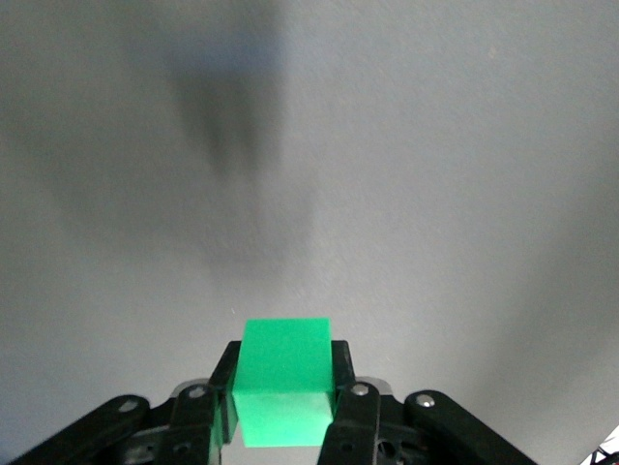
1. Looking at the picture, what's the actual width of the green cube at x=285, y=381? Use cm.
3.4 cm
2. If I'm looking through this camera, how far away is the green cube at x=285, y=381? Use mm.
125 mm
